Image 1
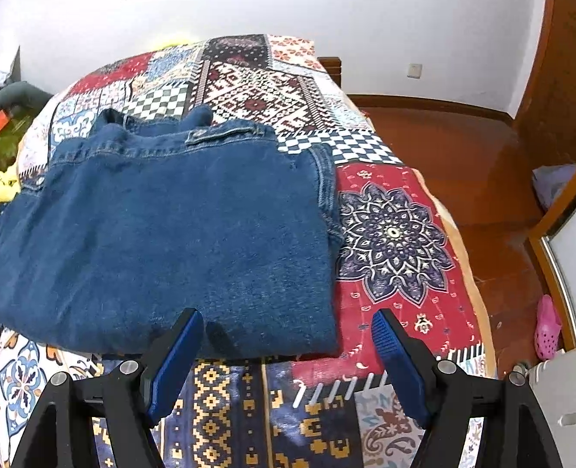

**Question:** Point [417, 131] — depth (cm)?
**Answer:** From the viewpoint of this photo, point [417, 131] is 121.1 centimetres away.

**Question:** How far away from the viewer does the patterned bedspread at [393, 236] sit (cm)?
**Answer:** From where the picture was taken, the patterned bedspread at [393, 236] is about 20.4 centimetres away.

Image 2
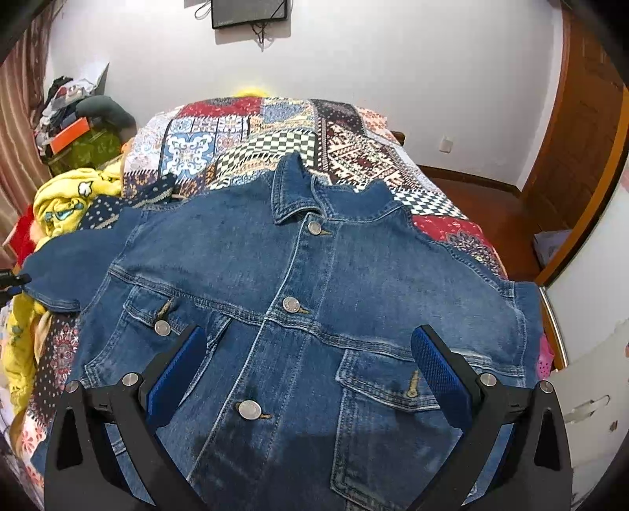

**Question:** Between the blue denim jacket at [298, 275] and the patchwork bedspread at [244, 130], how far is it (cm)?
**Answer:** Measured in 3D, the distance from the patchwork bedspread at [244, 130] to the blue denim jacket at [298, 275] is 47.0 centimetres.

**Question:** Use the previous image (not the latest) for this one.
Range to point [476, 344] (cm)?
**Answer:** The camera sees point [476, 344] at a depth of 15.6 centimetres.

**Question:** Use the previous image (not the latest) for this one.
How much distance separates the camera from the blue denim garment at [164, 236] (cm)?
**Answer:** The blue denim garment at [164, 236] sits 18.4 centimetres from the camera.

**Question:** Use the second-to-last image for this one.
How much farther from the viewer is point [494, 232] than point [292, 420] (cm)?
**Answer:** Along the optical axis, point [494, 232] lies beyond point [292, 420] by 69.7 centimetres.

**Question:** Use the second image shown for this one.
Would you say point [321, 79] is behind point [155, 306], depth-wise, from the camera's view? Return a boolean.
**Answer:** True

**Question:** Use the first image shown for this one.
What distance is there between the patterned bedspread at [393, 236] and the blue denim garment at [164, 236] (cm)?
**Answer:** The 3D distance between the patterned bedspread at [393, 236] and the blue denim garment at [164, 236] comes to 17.8 centimetres.

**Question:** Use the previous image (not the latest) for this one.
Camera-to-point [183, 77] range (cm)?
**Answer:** The distance between the lens and point [183, 77] is 38.0 centimetres.

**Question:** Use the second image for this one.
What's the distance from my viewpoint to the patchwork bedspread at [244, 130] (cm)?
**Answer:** From where the picture was taken, the patchwork bedspread at [244, 130] is about 53.2 centimetres away.

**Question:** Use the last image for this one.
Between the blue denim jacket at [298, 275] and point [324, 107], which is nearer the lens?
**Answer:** Of point [324, 107] and the blue denim jacket at [298, 275], the one in front from the camera's view is the blue denim jacket at [298, 275].

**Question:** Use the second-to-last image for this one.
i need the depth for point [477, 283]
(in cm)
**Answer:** The z-distance from the camera to point [477, 283] is 71.9 centimetres.

